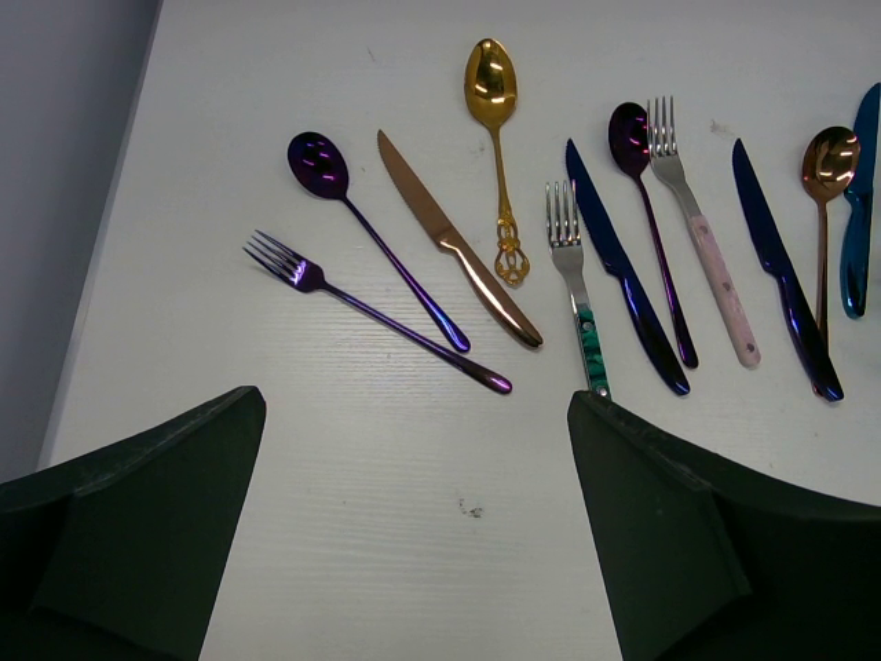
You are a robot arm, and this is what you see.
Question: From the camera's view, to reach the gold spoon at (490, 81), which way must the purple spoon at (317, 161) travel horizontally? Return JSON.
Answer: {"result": "right"}

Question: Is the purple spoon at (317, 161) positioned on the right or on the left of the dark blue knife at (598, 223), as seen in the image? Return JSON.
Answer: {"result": "left"}

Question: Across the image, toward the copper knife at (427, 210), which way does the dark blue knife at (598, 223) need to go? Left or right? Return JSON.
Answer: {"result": "left"}

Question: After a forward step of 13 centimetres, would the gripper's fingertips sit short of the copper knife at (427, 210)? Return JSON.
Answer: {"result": true}

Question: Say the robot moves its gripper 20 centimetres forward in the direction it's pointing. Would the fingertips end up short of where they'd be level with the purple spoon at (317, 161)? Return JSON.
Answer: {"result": true}

